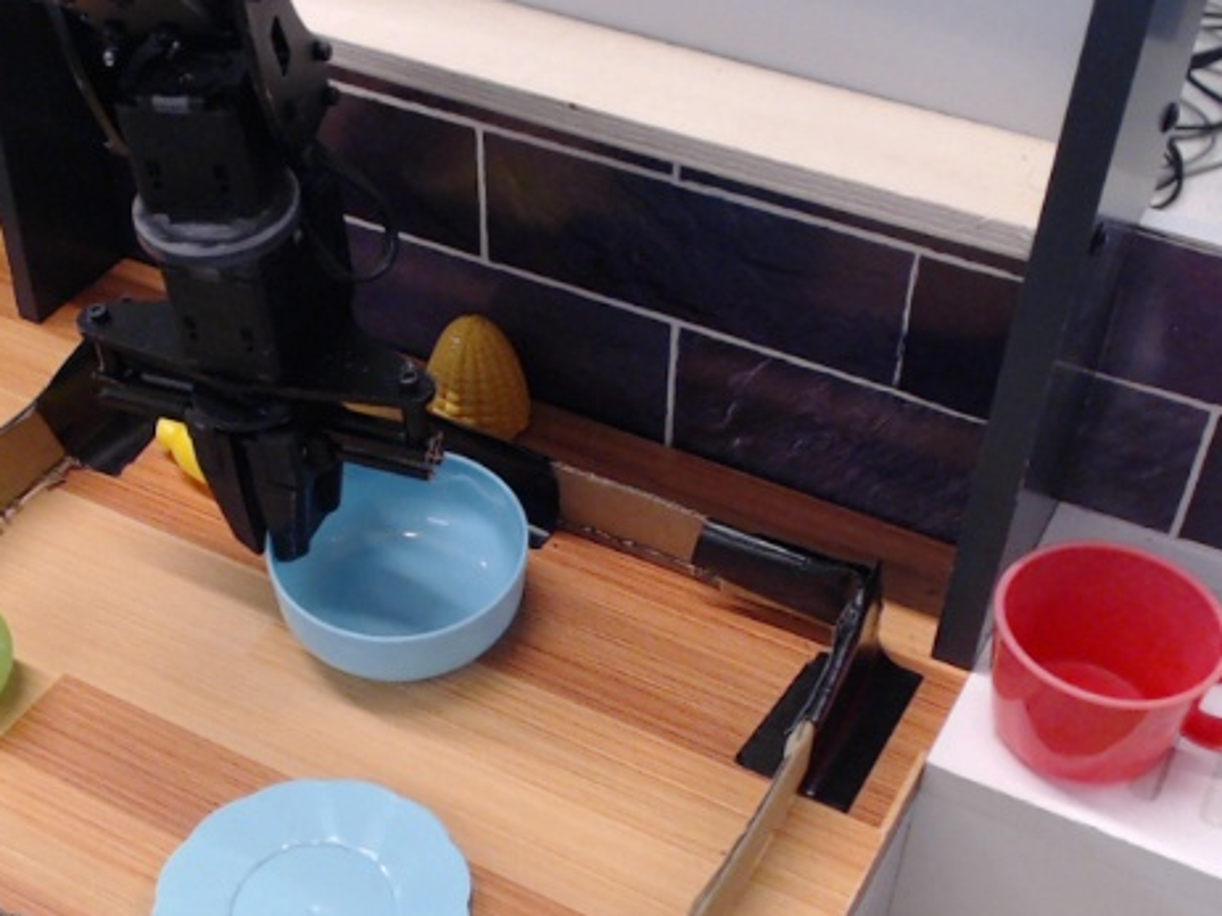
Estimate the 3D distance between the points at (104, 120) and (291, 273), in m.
0.057
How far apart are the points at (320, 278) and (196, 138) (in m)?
0.062
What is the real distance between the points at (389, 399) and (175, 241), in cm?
6.4
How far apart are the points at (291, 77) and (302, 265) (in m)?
0.051
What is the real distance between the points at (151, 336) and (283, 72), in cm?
9.2
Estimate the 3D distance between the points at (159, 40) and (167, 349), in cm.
8.1
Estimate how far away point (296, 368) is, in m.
0.411
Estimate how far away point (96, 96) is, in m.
0.360
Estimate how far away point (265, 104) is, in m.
0.353
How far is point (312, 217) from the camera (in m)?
0.402
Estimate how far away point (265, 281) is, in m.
0.387
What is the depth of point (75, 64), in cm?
35.2
